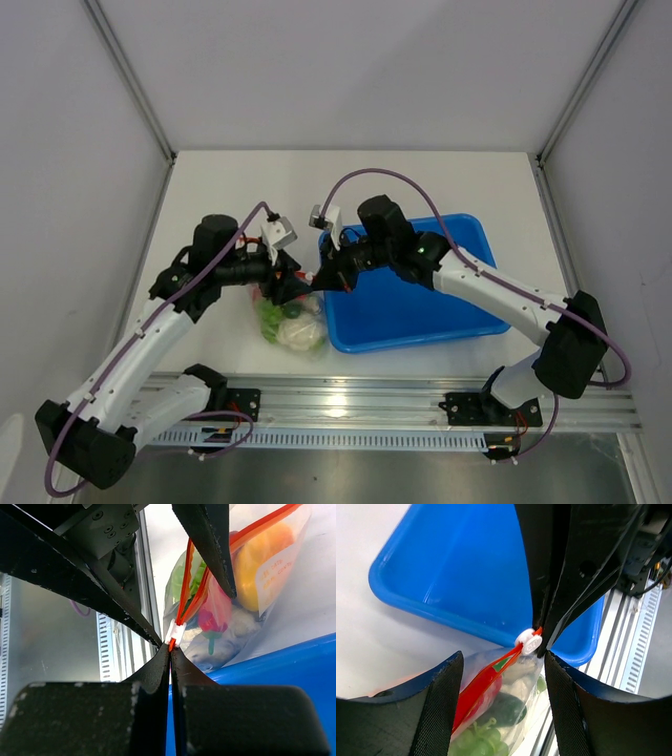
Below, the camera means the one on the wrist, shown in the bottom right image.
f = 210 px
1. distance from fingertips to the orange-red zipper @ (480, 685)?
2.8 cm
